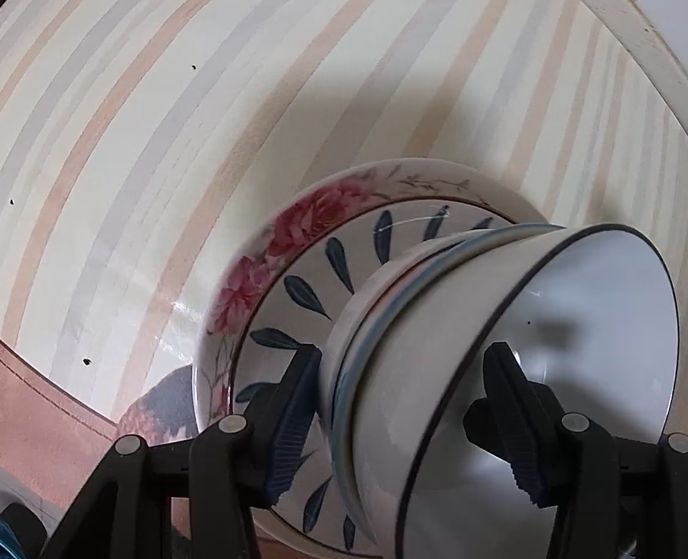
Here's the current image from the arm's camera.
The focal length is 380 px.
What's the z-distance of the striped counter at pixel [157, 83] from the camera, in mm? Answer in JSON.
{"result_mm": 162}
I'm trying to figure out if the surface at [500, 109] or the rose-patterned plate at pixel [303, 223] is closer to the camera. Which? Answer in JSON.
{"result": "rose-patterned plate at pixel [303, 223]"}
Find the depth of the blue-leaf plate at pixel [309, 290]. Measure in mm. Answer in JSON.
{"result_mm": 148}
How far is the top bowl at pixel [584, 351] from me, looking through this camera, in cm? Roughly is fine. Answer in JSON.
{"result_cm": 13}
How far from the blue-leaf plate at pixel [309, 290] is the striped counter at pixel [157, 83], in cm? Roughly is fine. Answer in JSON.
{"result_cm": 14}
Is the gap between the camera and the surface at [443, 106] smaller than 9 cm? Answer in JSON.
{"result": false}
